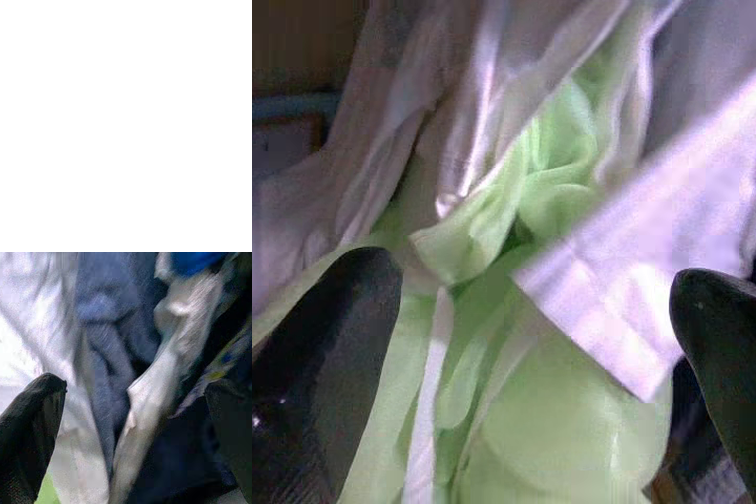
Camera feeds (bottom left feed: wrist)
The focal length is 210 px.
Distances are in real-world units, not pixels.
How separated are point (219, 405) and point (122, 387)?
0.404 ft

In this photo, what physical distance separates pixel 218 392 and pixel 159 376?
0.339 feet

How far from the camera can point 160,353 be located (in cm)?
18.3

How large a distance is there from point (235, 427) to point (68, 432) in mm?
158

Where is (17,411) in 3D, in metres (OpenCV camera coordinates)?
(-0.033, 0.010, 0.064)

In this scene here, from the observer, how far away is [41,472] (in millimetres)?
74

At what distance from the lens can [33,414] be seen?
0.216 ft

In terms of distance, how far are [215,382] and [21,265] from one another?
14.5cm

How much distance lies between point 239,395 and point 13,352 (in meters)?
0.141

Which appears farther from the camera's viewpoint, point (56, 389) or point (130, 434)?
point (130, 434)

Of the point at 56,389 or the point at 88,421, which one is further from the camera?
the point at 88,421

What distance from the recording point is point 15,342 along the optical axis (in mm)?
146

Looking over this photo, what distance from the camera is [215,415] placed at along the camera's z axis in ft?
0.320

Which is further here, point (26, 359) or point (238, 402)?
point (26, 359)

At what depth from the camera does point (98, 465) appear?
0.246 metres

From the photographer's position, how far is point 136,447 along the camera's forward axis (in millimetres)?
237

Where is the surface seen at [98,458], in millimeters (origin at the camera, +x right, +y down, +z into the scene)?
(-31, 90, 240)

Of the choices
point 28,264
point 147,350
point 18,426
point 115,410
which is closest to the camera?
point 18,426

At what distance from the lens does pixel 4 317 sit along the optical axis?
0.453 ft

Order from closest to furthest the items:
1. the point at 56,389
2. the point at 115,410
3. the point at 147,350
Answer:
the point at 56,389 → the point at 147,350 → the point at 115,410

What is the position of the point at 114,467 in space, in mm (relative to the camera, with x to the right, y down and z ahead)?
(-15, 109, 261)

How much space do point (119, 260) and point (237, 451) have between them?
101 millimetres

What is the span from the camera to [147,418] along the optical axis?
218 millimetres
